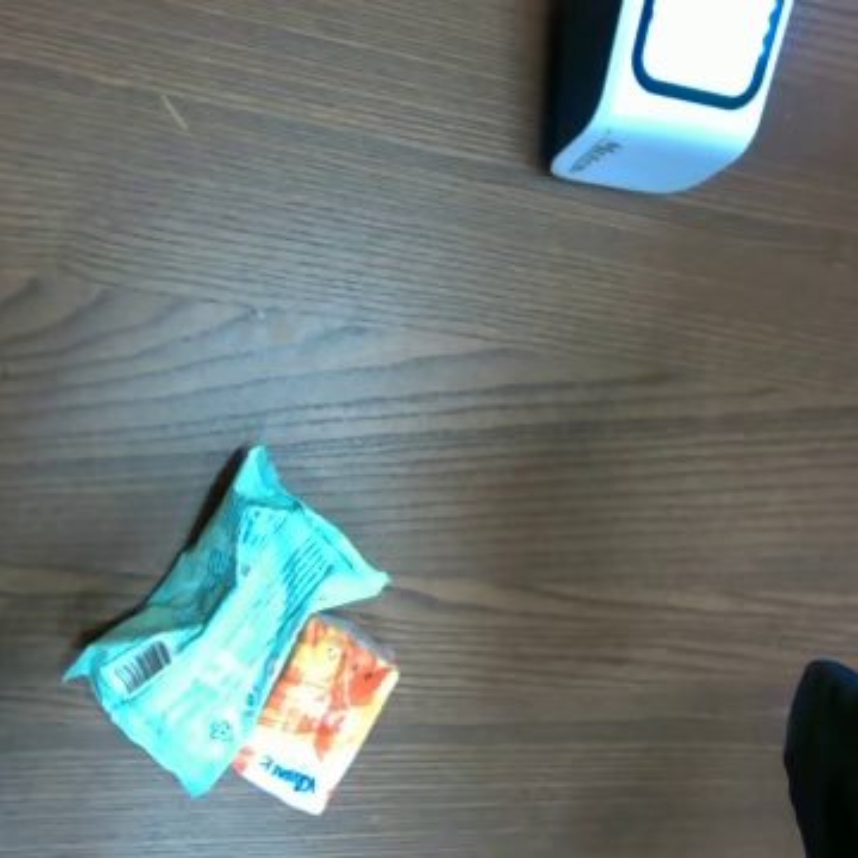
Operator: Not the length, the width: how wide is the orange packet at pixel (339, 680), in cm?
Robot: 5 centimeters
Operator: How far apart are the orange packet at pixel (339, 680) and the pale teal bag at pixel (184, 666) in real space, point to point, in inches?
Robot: 3 inches
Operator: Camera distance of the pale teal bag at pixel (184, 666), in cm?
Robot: 32 centimeters
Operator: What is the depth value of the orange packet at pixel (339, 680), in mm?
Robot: 341 millimeters
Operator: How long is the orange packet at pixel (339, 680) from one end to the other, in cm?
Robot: 8 centimeters
